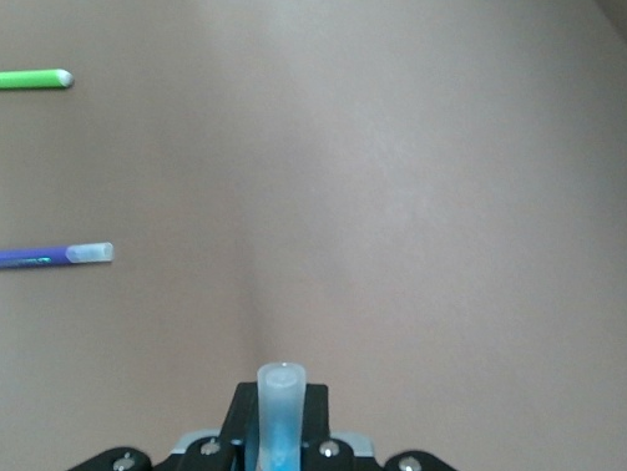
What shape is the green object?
Long and thin with a rounded end

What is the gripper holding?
It is holding a translucent, tube-like object with blue showing inside.

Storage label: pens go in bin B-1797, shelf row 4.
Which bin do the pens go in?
The pens go in bin B-1797.

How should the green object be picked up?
Grip it gently across its sides

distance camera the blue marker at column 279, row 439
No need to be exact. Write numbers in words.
fifteen centimetres

